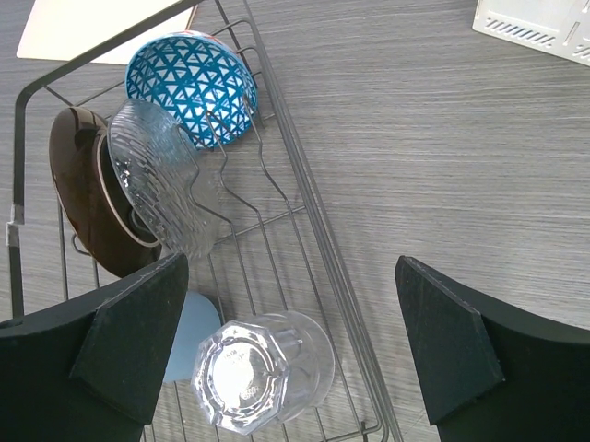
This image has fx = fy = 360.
Q: Point (112, 309) and point (410, 308): which of them is farther from the lens?
A: Point (410, 308)
Q: What's the depth to point (46, 327), in m? Roughly is fine.
A: 0.07 meters
Q: From the camera, how far is point (560, 326), in m? Roughly is fine.
A: 0.07 meters
Q: which of point (453, 402) and point (32, 378) does the camera see from farther away
A: Point (453, 402)
Q: I'd like the distance from the camera to point (27, 323). Answer in m. Roughly is fine.
A: 0.08 meters
